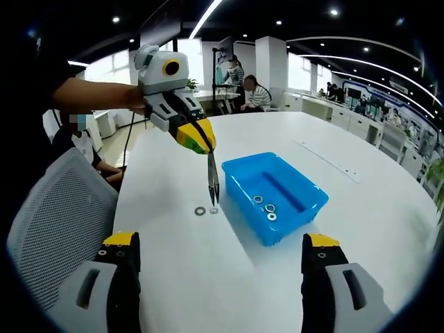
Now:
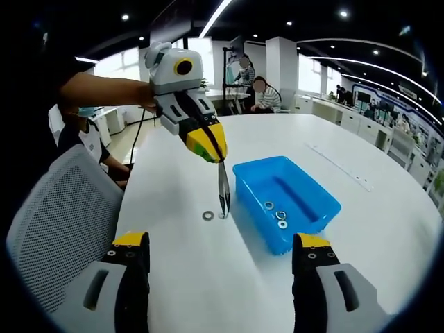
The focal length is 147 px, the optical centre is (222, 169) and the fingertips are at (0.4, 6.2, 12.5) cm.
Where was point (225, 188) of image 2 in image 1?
[215, 180]
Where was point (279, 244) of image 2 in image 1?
[269, 235]
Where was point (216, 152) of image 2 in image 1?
[206, 144]
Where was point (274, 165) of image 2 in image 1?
[262, 161]
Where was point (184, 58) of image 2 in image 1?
[172, 59]
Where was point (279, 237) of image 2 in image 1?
[268, 229]
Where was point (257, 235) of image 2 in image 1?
[248, 228]
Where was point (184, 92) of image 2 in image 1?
[171, 92]
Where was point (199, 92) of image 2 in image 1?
[185, 91]
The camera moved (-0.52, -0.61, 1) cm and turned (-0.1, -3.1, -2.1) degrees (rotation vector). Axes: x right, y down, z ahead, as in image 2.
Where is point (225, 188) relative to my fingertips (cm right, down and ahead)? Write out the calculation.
Match in image 1: (215, 180)
Lens distortion: small
Corrected for the turn = (215, 180) rotated by (0.1, 3.1, 2.1) degrees = (223, 180)
Parallax in y = 180 - 188 = -8 px, too small to triangulate
Estimated depth: about 19.2 cm
Right of the camera = (x - centre x) * depth / focal length = (225 - 222) * 19.2 / 147 = 0.4 cm
Down from the camera = (y - centre y) * depth / focal length = (188 - 169) * 19.2 / 147 = 2.5 cm
Offset = (right, down, depth) - fingertips = (0.4, 2.5, 19.2) - (0.4, 6.2, 12.5) = (0.0, -3.7, 6.7) cm
Would closing now pinch that exact spot? no
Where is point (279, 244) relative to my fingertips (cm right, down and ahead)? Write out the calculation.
Match in image 1: (269, 235)
Lens distortion: too large to triangulate
Estimated depth: about 15.0 cm
Right of the camera: about 6.8 cm
Down from the camera: about 9.0 cm
Offset = (right, down, depth) - fingertips = (6.8, 9.0, 15.0) - (0.4, 6.2, 12.5) = (6.4, 2.8, 2.5) cm
Would closing now pinch that exact spot? no
